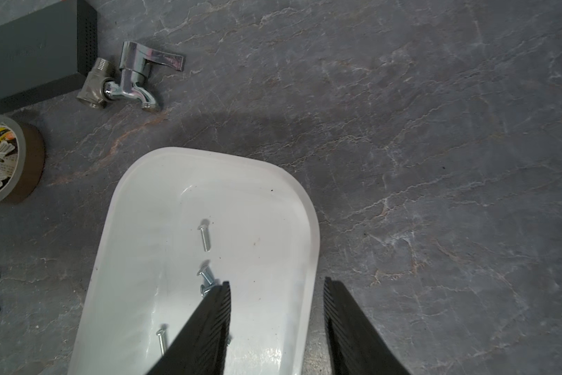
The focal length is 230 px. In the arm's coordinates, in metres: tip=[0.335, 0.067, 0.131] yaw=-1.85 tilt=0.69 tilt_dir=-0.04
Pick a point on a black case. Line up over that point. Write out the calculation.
Black case: at (30, 57)
Going straight down, the gripper lands at: (303, 259)
Offset right in the picture ~ -0.332 m
Offset up in the picture ~ 0.213 m
Picture right, in the arm's axes = (cos(yaw), sin(yaw)) = (cos(-1.85), sin(-1.85)) = (-0.276, -0.961)
Picture up, in the arm's axes = (-sin(yaw), cos(yaw)) = (0.961, -0.276)
Move = offset right * picture right + offset up * picture up = -0.332 * (-0.276, -0.961) + 0.213 * (0.961, -0.276) = (0.296, 0.260) m
Goal = tip + move = (0.335, 0.067) + (0.296, 0.260) = (0.631, 0.327) m
Length of the move = sqrt(0.296**2 + 0.260**2) = 0.394 m
Lined up to begin with (within 0.02 m)? 0.394 >= 0.02, so no
